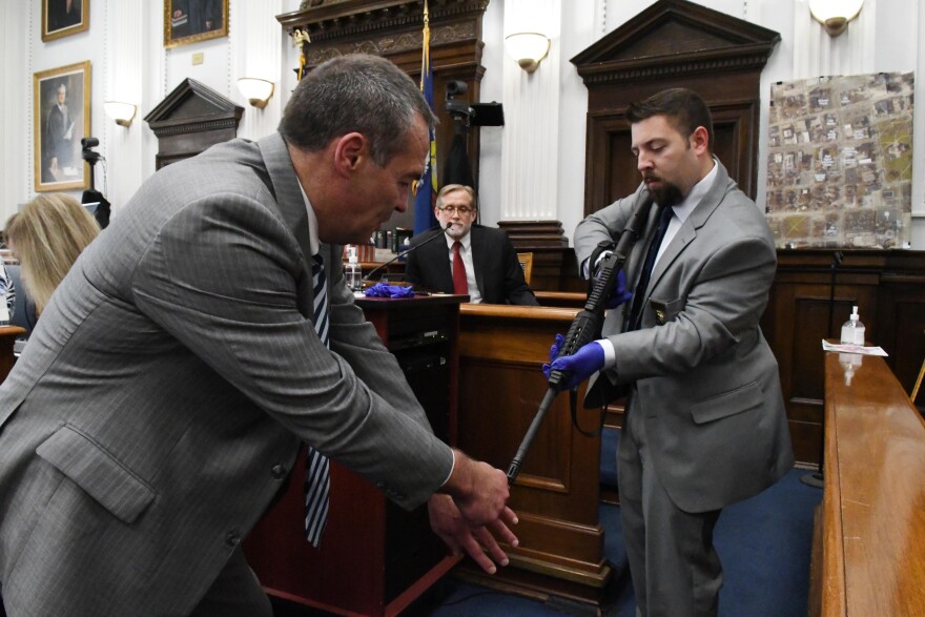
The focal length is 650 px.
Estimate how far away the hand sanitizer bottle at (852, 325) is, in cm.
320.3
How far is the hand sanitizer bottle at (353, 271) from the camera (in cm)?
249.4
